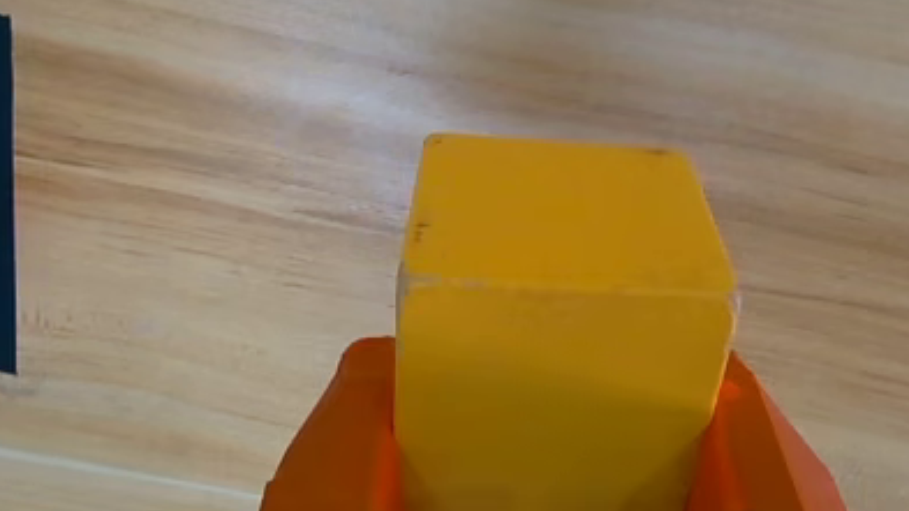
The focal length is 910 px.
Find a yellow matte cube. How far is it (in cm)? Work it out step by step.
Position in the image: (567, 278)
Edges: (399, 326), (729, 349)
Span in pixels = √((729 - 399)² + (349 - 326)²) = 331 px
True span ≈ 4.1 cm
Depth = focal length × true span / span in pixels = 910 × 4.1 / 331 = 11.3 cm
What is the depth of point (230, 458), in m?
0.273
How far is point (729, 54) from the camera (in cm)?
21.7
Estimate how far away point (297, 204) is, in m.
0.235
